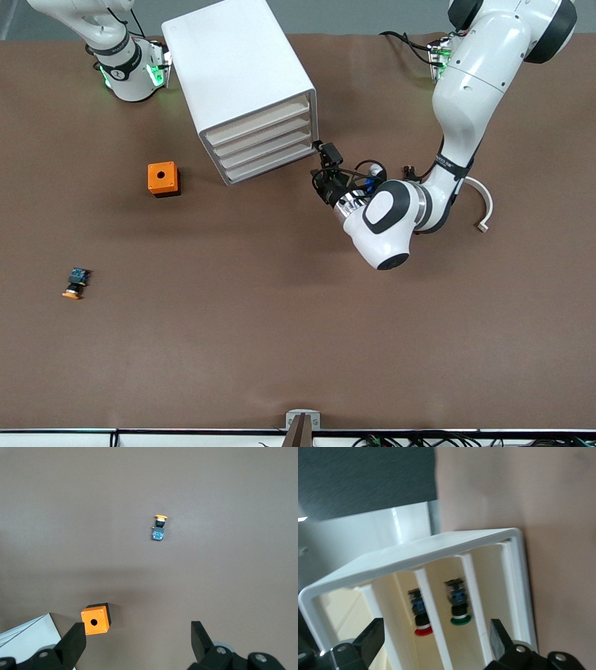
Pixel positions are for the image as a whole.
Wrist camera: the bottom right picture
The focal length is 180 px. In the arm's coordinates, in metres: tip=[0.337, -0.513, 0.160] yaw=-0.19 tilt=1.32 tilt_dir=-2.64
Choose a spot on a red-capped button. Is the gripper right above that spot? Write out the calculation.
Red-capped button: at (420, 615)
Spot straight below the gripper: (577, 580)
Gap right in the image ≈ -0.092 m
Gap up in the image ≈ -0.121 m
Image right, in the arm's axes = (cos(yaw), sin(yaw)) = (cos(-0.19), sin(-0.19)) = (0.982, -0.189)
Image up, in the arm's axes = (-sin(yaw), cos(yaw)) = (0.189, 0.982)
Move = gap right × image right + gap up × image up = -0.092 × (0.982, -0.189) + (-0.121) × (0.189, 0.982) = (-0.113, -0.101) m
New position = tip + move = (0.337, -0.513) + (-0.113, -0.101) = (0.224, -0.614) m
Length of the move = √((-0.113)² + (-0.101)²) = 0.152 m
Lined up (within 0.02 m)? 0.152 ≥ 0.02, so no
